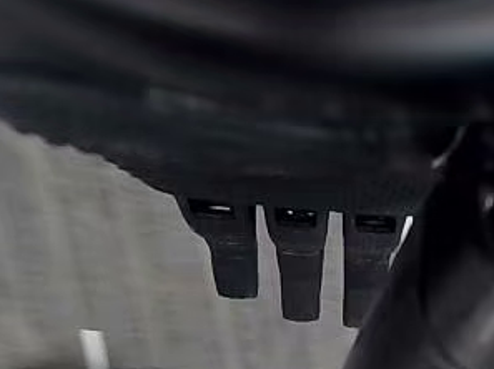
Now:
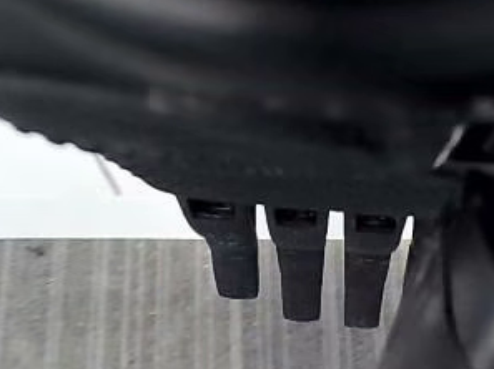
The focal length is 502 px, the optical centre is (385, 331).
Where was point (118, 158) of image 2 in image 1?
on the gripper
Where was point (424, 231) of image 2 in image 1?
on the gripper
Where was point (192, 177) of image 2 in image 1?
on the gripper
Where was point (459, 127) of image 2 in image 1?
on the gripper
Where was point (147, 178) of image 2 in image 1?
on the gripper
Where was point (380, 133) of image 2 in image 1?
on the gripper
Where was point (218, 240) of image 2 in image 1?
on the gripper
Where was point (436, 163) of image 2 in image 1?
on the gripper
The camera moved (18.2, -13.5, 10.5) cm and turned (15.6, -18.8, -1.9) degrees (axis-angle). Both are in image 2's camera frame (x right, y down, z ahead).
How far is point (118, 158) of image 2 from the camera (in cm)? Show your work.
Same point in image 1: it moves with the camera, so can't triangulate
Depth ~ 6.6 cm
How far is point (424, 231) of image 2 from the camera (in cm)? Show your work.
Same point in image 1: it moves with the camera, so can't triangulate
Depth ~ 6.8 cm
